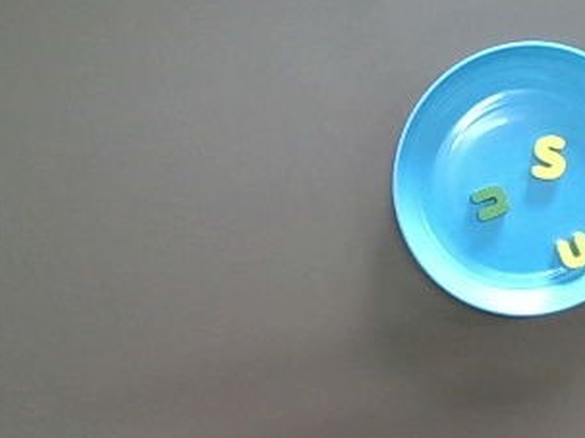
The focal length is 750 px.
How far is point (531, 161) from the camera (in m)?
0.556
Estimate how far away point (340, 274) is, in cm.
57.7
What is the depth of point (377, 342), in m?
0.585
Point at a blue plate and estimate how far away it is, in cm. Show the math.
Location: (522, 107)
Edges: (529, 43), (529, 315)
Size in pixels = 315 − 43 = 272 px
Physical size ≈ 19.6 cm
Distance = focal length × physical size / size in pixels = 750 × 19.6 / 272 = 54.0 cm
